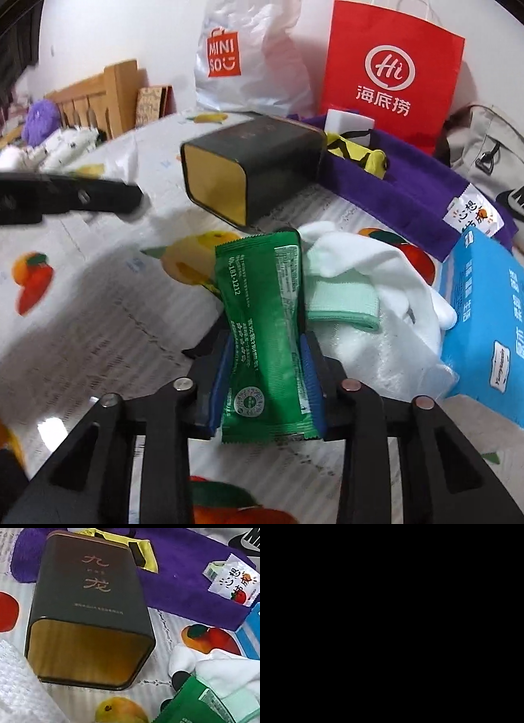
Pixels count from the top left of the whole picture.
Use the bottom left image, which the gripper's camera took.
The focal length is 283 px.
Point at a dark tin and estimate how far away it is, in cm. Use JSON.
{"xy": [86, 614], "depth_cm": 16.6}
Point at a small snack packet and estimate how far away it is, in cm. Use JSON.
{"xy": [236, 582], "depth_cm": 34.1}
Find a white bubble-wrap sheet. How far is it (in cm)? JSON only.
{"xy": [8, 702], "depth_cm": 11.7}
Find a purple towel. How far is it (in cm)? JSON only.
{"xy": [192, 573], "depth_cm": 38.0}
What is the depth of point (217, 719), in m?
0.182
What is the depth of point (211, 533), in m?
0.436
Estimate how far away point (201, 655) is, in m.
0.238
